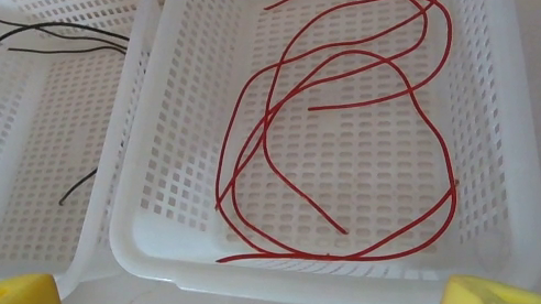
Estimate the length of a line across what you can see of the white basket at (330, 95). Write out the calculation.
True size ≈ 26.3 cm
Endpoints: (142, 95), (527, 95)
Size in the image = 527 − 142 = 385 px
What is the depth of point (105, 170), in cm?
33.1
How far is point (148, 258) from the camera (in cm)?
28.7
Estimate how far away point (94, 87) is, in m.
0.52
